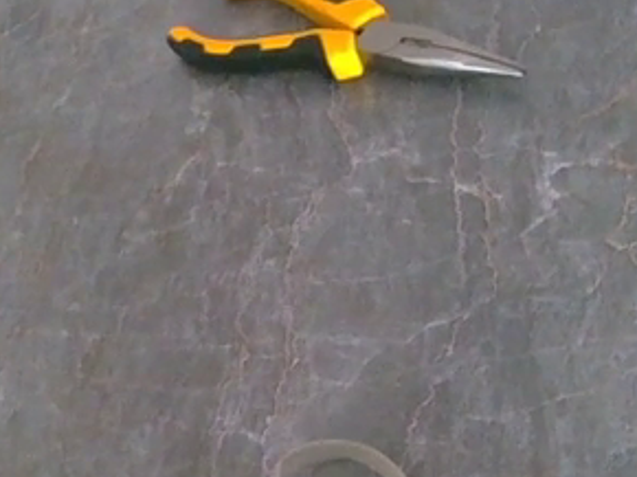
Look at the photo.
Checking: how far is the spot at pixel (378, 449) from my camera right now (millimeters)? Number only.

273

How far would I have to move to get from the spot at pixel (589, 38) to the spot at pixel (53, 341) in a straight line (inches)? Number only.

9.4

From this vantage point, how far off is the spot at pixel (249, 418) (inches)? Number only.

11.6

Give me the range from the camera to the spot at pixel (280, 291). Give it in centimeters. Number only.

31.9

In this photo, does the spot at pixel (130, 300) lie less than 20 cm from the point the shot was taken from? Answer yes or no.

No.

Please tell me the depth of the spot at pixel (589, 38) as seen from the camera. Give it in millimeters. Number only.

335

